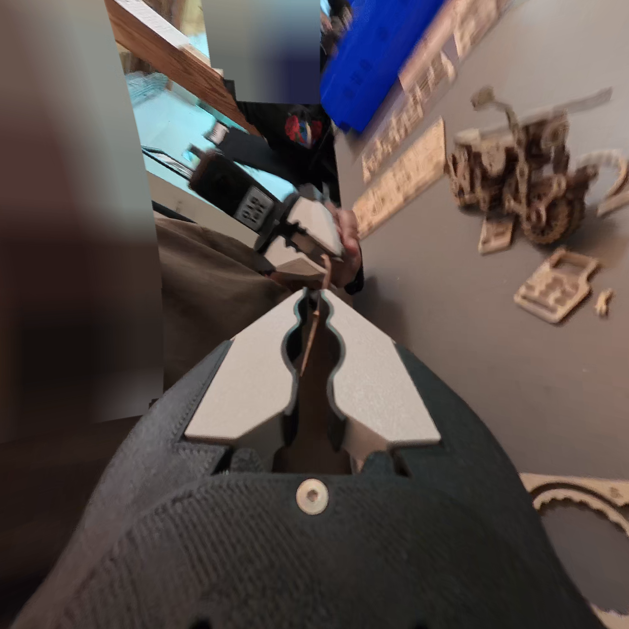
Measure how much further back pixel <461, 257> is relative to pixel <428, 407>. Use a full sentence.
Taking pixel <428, 407> as the reference, pixel <461, 257> is farther away by 14.2 cm.
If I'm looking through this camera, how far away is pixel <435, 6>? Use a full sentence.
Pixel <435, 6> appears at a camera distance of 43.1 cm.
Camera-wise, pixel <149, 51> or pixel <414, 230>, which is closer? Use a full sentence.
Of the two, pixel <149, 51> and pixel <414, 230>, the one nearest the camera is pixel <414, 230>.
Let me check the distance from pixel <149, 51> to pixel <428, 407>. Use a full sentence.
The real-world distance between pixel <149, 51> and pixel <428, 407> is approximately 224.3 cm.
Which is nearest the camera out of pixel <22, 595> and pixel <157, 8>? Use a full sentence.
Comparing pixel <22, 595> and pixel <157, 8>, the smaller distance from the camera belongs to pixel <22, 595>.
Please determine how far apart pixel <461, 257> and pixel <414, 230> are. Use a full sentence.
The distance separating pixel <461, 257> and pixel <414, 230> is roughly 8.1 cm.
